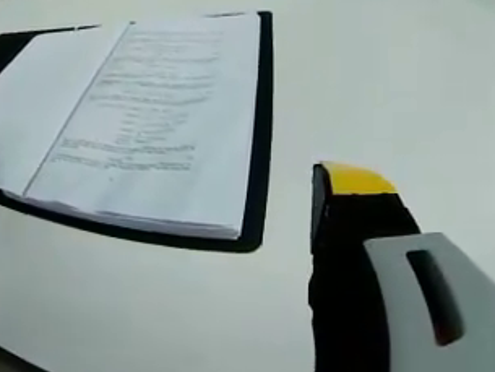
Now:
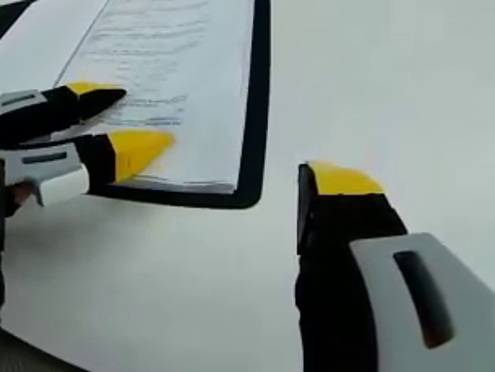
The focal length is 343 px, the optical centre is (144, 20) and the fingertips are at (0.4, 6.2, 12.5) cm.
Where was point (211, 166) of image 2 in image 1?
[216, 211]
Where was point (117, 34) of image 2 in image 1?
[126, 81]
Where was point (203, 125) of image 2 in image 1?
[210, 174]
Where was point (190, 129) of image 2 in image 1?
[198, 176]
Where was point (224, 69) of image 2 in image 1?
[230, 124]
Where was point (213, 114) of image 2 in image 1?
[219, 164]
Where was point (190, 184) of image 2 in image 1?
[196, 227]
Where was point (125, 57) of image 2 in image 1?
[135, 104]
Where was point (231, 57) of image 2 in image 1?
[237, 114]
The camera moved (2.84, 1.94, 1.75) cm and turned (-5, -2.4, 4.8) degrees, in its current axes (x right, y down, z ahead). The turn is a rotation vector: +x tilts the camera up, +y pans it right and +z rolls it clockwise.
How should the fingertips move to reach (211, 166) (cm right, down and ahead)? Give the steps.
In image 1: (216, 211)
Lens distortion: too large to triangulate
Depth ≈ 19.4 cm
Right of the camera ≈ 4.1 cm
Down from the camera ≈ 8.9 cm
From the fingertips = (right, down, depth) − fingertips = (4.1, 8.9, 19.4) − (0.4, 6.2, 12.5) = (3.7, 2.7, 6.9) cm
Is that point where the fingertips would close? no
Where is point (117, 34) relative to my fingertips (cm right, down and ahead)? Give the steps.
In image 1: (126, 81)
Lens distortion: small
Corrected for the turn = (126, 81) rotated by (5, 2.4, -4.8) degrees = (144, 51)
Shift in x = 144 − 117 = 27 px
Pixels from centre = 144 − 144 = 0 px
Depth = (focal length × move right − pixels from centre × move ahead) / shift = (343 × 2.84 − 0 × 1.75) / 27 = (974.12 − 0) / 27 = 974.12 / 27 = 36.1 cm
Right of the camera = (x − centre x) × depth / focal length = (117 − 144) × 36.1 / 343 = -2.8 cm
Down from the camera = (y − centre y) × depth / focal length = (34 − 20) × 36.1 / 343 = 1.5 cm
From the fingertips = (right, down, depth) − fingertips = (-2.8, 1.5, 36.1) − (0.4, 6.2, 12.5) = (-3.2, -4.7, 23.6) cm
Is that point where the fingertips would close? no
